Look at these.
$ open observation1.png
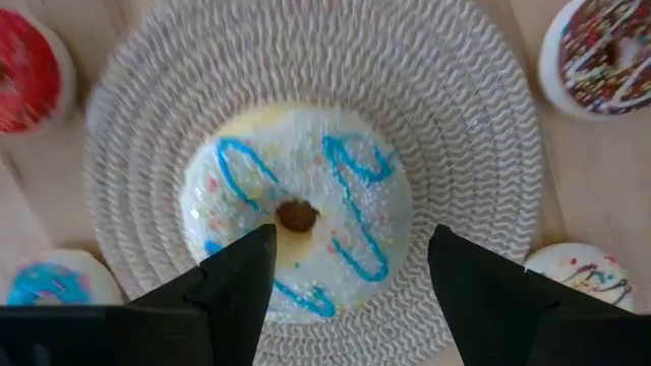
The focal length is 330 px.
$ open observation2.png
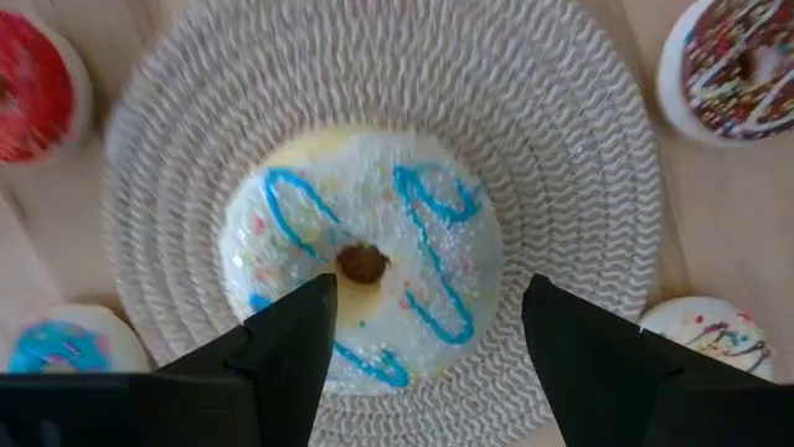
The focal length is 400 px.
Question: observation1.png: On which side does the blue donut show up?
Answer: Left.

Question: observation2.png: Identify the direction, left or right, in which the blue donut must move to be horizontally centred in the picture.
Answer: Right.

